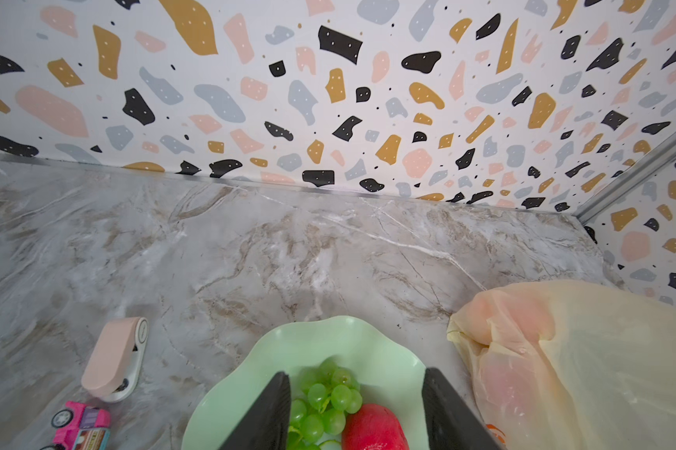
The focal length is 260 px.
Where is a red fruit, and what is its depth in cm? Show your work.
Location: (372, 433)
Opposite edges: (343, 431), (402, 431)
Apparent size = 402 - 343 = 59 px
True size ≈ 5.1 cm
Distance = focal length × true size / apparent size = 260 × 5.1 / 59 = 22.5 cm
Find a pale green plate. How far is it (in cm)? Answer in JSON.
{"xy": [297, 344], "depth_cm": 24.6}
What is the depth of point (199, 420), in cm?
19.1
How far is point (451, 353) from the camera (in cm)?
34.2
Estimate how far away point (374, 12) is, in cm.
29.2
